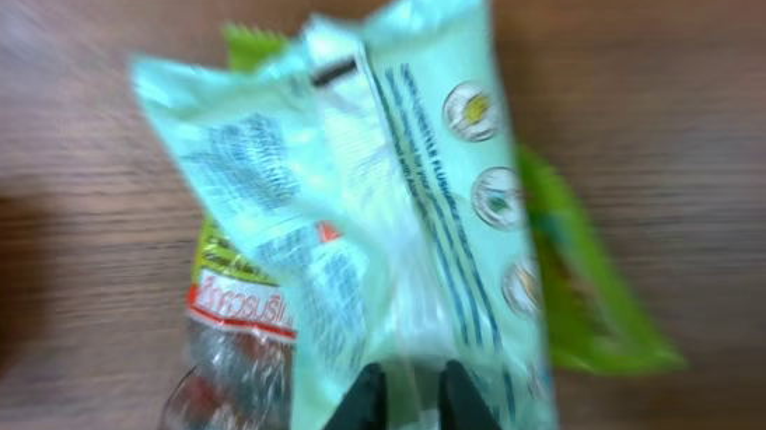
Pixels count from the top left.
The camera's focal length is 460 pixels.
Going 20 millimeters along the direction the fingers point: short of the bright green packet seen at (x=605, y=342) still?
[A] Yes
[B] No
A
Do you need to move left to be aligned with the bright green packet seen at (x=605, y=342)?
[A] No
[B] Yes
A
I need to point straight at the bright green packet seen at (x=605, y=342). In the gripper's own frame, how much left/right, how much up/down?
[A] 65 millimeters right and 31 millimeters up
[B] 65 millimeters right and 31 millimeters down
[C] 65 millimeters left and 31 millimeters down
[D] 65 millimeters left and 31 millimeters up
B
